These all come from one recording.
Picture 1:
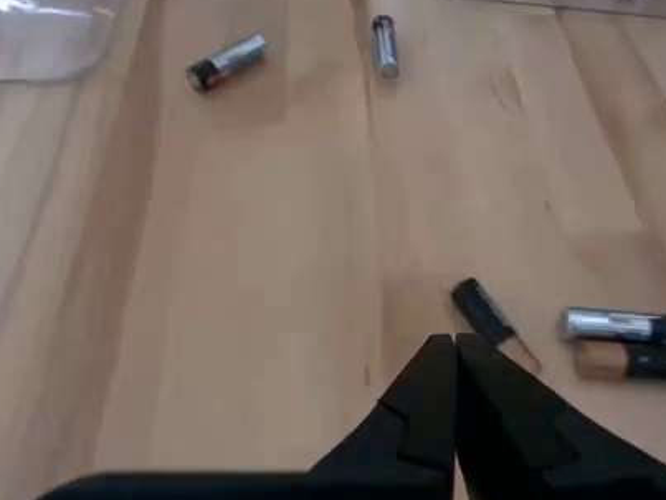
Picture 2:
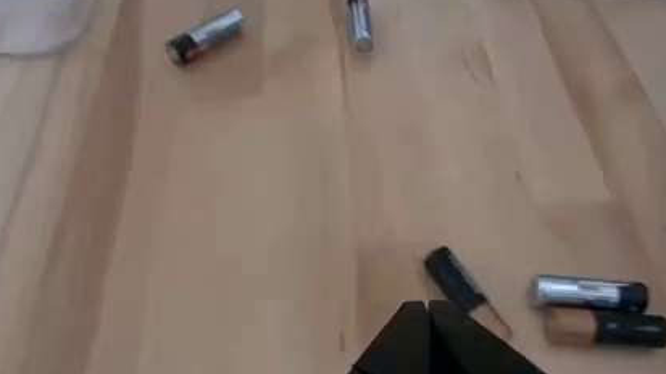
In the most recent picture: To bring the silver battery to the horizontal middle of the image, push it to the right.
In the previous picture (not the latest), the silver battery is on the left.
